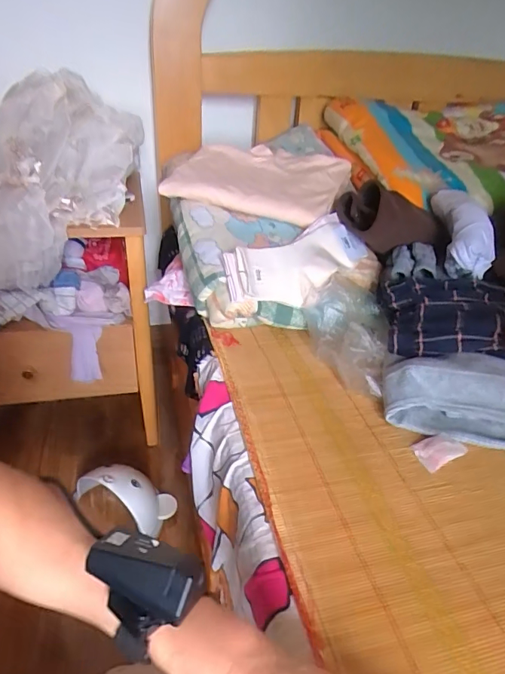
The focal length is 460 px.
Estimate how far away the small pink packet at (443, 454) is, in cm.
50.2
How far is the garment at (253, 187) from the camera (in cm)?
85.4
